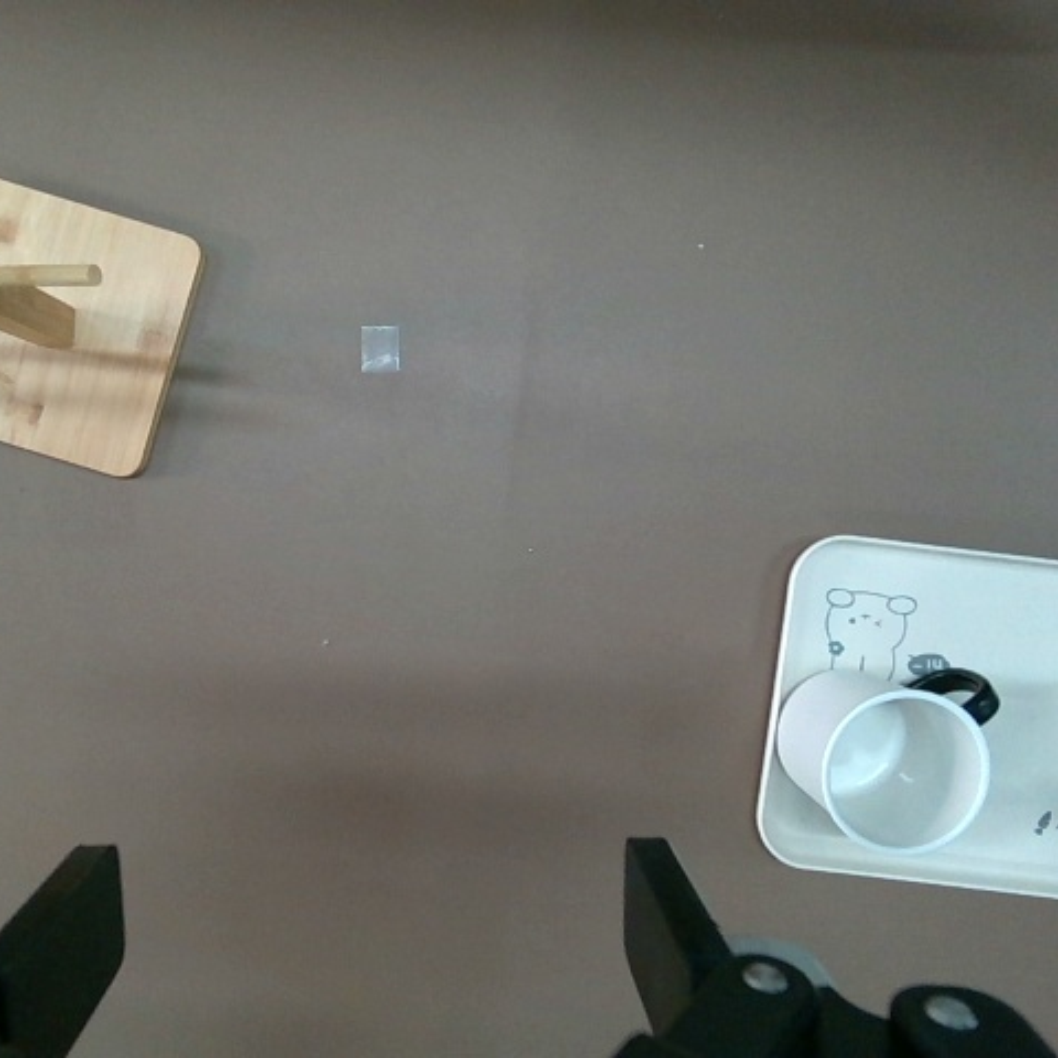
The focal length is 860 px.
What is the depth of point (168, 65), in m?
0.544
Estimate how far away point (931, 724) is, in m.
0.514
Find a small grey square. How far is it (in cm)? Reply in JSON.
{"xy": [378, 340], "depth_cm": 55.0}
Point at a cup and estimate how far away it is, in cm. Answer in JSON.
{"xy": [889, 754], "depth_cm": 55.7}
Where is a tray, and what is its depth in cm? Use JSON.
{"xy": [1039, 627], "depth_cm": 55.4}
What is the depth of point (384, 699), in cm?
55.8
